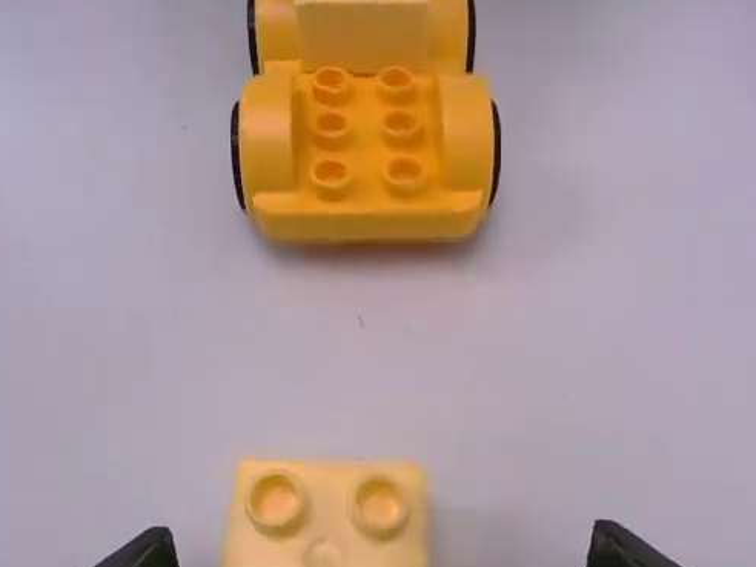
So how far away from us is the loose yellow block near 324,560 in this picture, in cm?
8.8 cm.
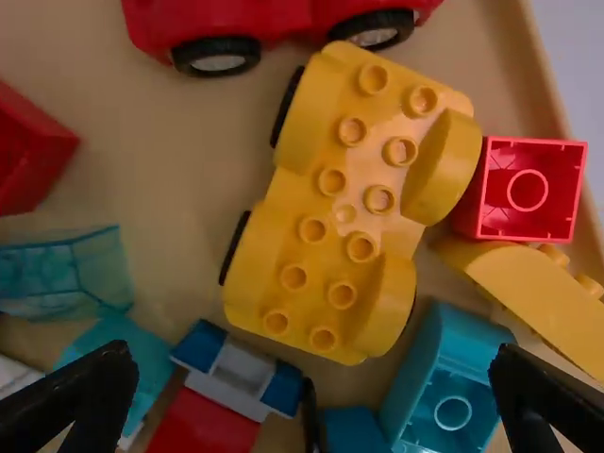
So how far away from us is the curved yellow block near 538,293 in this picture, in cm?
11.0 cm.
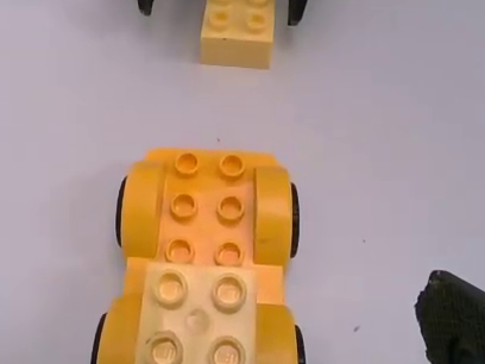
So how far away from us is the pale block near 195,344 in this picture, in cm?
12.1 cm.
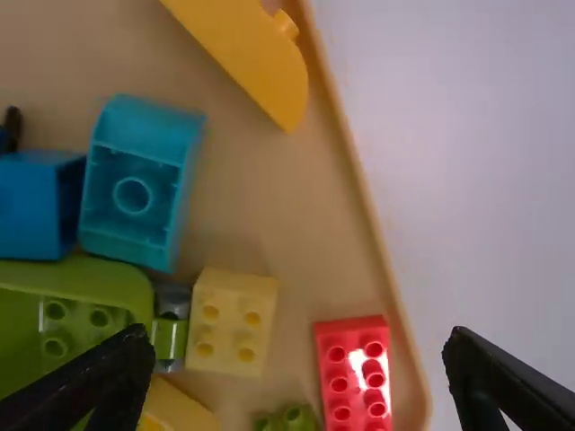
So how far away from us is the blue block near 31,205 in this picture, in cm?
11.0 cm.
